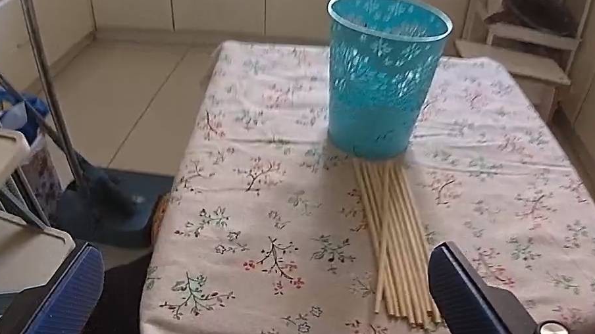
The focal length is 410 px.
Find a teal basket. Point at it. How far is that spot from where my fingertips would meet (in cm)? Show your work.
Where the fingertips would meet: pixel (262, 238), depth: about 13.1 cm
Teal basket: pixel (388, 41), depth: about 35.6 cm
Ahead = object depth - fingertip depth = 35.6 - 13.1 = 22.5 cm
Right of the fingertips: about 11.6 cm
Down from the fingertips: about -11.9 cm
Distance = sqrt(ahead^2 + right^2 + down^2) = sqrt(22.5^2 + 11.6^2 + (-11.9)^2) = 28.0 cm
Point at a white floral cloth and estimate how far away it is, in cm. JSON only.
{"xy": [264, 267], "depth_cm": 33.6}
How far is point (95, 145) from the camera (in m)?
1.13
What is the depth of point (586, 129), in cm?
99.8
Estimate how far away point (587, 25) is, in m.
0.97
